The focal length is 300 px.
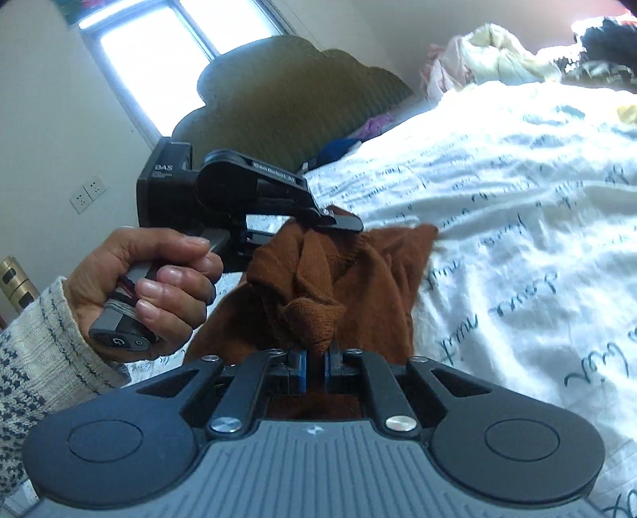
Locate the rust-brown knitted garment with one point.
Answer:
(350,270)

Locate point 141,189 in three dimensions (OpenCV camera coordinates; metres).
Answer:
(-0.118, -0.052, 0.175)

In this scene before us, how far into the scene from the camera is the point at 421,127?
1.824ft

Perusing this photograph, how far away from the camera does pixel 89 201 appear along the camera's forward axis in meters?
1.013

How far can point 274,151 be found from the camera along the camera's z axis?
1.405m

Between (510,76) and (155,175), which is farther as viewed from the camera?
(510,76)

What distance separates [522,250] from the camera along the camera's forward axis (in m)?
0.166

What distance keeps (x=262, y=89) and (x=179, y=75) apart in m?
0.458

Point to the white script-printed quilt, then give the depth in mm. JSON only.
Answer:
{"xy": [518, 199], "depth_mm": 196}

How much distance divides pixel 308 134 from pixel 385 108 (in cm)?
69.0

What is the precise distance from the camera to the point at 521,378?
109 millimetres

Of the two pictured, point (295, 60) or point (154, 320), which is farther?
point (295, 60)

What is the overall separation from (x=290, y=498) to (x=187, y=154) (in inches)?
9.34

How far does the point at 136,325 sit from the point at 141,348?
15 mm

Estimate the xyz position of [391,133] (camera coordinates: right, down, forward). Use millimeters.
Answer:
(182, -313, 637)

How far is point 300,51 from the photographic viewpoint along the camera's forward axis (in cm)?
144.0

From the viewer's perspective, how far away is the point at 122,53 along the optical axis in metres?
1.008

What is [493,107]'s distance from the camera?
15.90 inches

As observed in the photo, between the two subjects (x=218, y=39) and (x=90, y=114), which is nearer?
(x=90, y=114)
